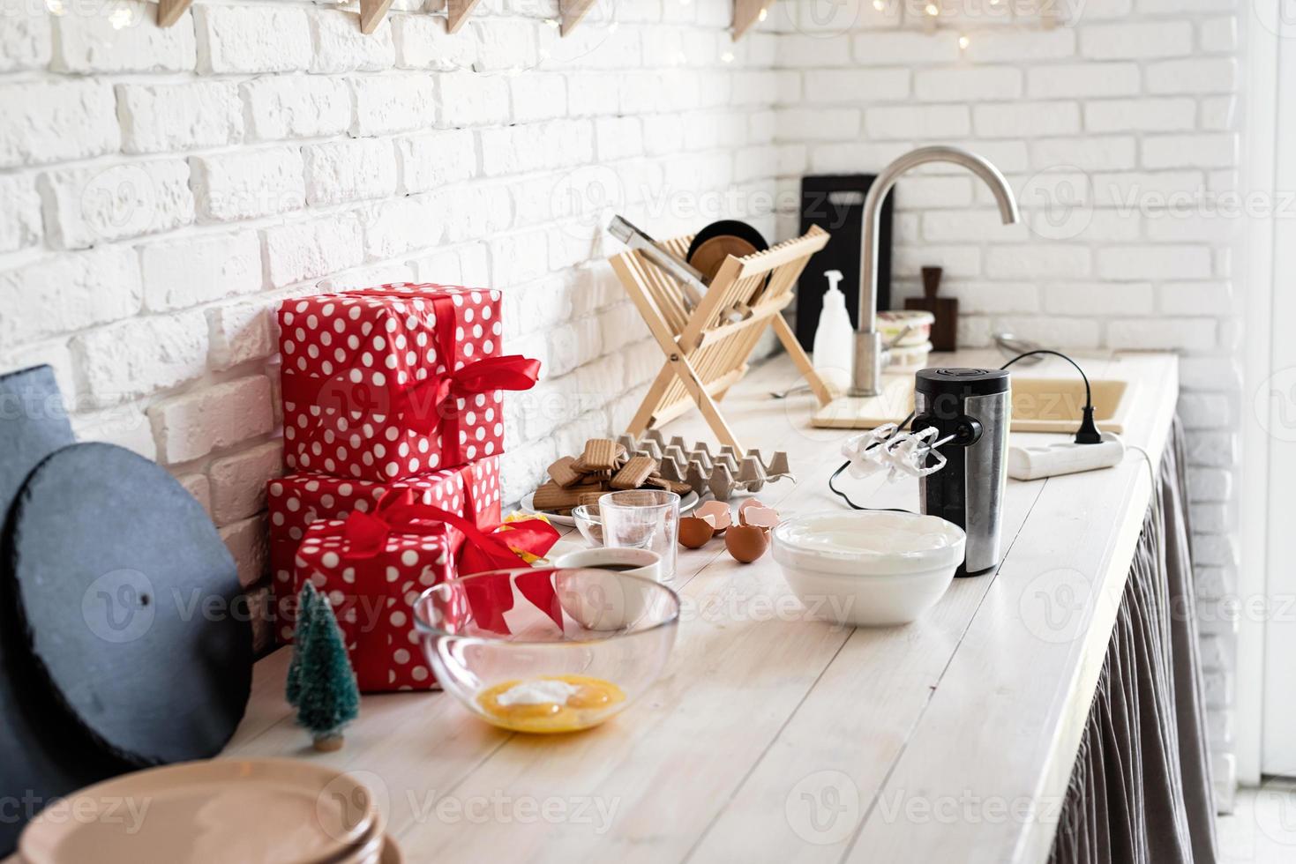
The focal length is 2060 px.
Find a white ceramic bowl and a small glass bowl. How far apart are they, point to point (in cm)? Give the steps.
White ceramic bowl: at (868, 563), depth ≈ 191.1 cm
Small glass bowl: at (546, 639), depth ≈ 193.7 cm
Gap in the image plane ≈ 30.9 cm
Depth gap = 193.7 - 191.1 = 2.6 cm
Total distance = sqrt(gap in the image plane^2 + depth gap^2) = sqrt(30.9^2 + 2.6^2) = 31.0 cm
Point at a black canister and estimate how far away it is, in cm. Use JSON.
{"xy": [967, 455], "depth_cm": 208.4}
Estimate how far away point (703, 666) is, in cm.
188.0
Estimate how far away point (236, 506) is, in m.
1.948
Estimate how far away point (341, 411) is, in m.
1.950
